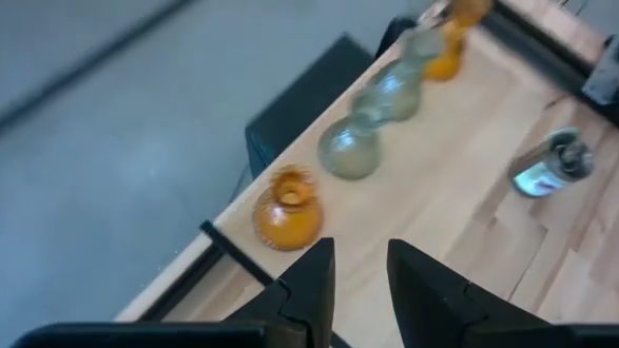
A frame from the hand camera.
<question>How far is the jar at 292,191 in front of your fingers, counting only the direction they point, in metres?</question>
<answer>Around 0.277 metres</answer>
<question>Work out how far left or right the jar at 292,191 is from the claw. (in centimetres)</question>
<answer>5.7 centimetres to the left</answer>
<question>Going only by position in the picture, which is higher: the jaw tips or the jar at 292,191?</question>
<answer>The jar at 292,191</answer>
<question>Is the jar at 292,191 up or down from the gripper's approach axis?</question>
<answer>Down</answer>
